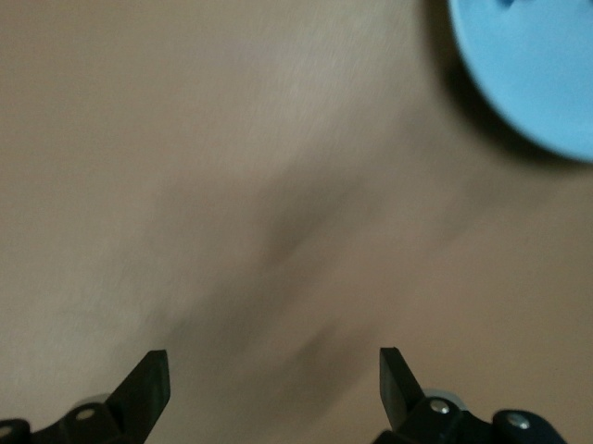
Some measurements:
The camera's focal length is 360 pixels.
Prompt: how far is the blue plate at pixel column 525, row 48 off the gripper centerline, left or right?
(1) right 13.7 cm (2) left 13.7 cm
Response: (1)

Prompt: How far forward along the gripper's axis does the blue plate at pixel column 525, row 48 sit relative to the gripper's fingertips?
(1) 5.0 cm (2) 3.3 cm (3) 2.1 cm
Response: (1)

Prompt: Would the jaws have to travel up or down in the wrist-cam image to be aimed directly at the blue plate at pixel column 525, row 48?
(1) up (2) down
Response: (1)

